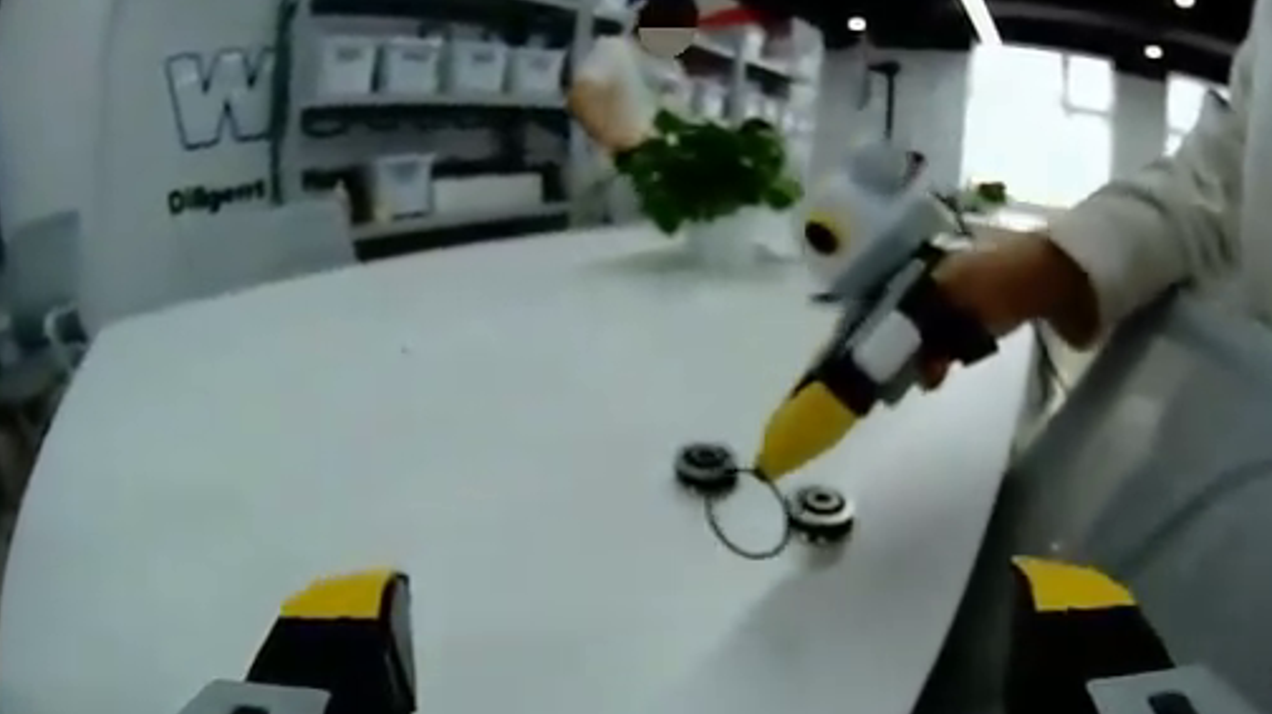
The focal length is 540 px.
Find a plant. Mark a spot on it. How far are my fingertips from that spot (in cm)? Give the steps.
Where the fingertips would meet: pixel (712, 577), depth ≈ 11.6 cm
Plant: pixel (697, 172), depth ≈ 94.4 cm
Ahead = object depth − fingertip depth = 94.4 − 11.6 = 82.8 cm
Right of the fingertips ≈ -0.4 cm
Down from the fingertips ≈ -33.7 cm
Distance = √(ahead² + right² + down²) = √(82.8² + (-0.4)² + (-33.7)²) = 89.4 cm
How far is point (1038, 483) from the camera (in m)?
0.338
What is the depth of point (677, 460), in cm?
35.3
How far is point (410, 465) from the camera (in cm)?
34.4
